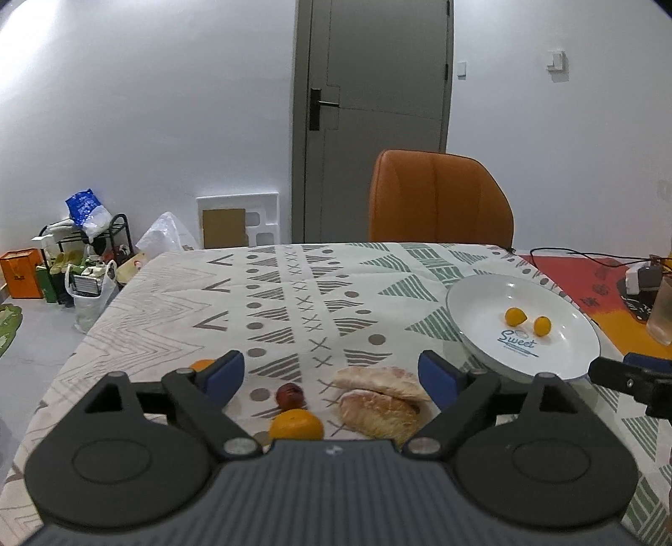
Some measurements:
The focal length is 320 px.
Which has the lower depth value, the spot at x=348, y=174 or the spot at x=319, y=93?

spot at x=319, y=93

In this picture, how far from the camera is the spot at x=297, y=408 in centimeters?

23.7

what depth is the spot at x=460, y=247 at
(in centimeters)

58.3

what is distance of the spot at x=318, y=348 to the camera
(in centimeters)

30.2

